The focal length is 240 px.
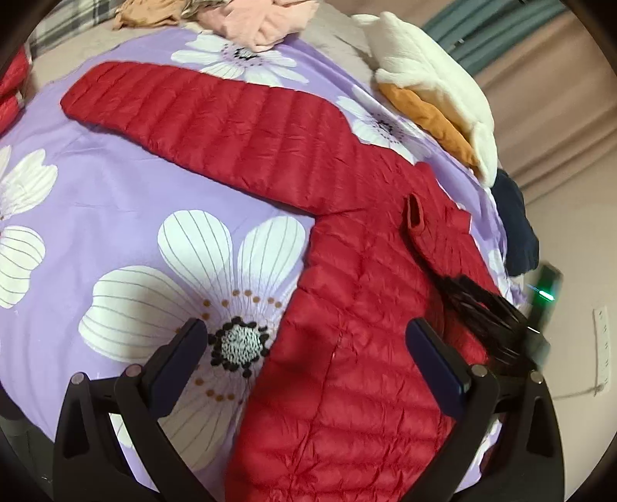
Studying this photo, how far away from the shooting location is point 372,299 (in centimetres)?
23.3

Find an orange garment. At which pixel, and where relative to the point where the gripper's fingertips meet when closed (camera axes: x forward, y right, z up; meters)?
[431,119], offset (0.284, 0.273, 0.331)

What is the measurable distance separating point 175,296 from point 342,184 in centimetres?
20.4

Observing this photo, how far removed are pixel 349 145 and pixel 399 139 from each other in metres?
0.276

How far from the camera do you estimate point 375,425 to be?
0.174m

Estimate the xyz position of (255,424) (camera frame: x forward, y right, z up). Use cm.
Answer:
(14.1, -4.0, -13.0)

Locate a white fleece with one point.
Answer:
[431, 77]

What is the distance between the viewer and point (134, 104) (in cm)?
16.4

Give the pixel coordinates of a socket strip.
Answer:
(601,347)

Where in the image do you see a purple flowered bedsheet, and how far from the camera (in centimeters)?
(115,201), 15.2 centimeters

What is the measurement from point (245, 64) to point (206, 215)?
313 mm

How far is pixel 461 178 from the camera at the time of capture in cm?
47.7

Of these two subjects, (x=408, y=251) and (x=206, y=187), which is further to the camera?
(x=408, y=251)

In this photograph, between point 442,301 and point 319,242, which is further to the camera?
point 442,301

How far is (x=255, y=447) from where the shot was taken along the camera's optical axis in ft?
0.426

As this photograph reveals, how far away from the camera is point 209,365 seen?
154 mm

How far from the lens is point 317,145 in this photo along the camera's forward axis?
0.795 ft

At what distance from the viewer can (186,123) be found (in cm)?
19.7

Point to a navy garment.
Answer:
(517,231)

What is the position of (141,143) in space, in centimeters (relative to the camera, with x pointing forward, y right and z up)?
(17.3, -16.8, 10.9)

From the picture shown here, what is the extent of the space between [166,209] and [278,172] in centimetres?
11.3

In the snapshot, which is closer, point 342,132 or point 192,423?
point 192,423

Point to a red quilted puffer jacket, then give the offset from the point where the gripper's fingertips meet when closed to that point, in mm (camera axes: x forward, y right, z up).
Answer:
[366, 328], offset (88, 57, -39)
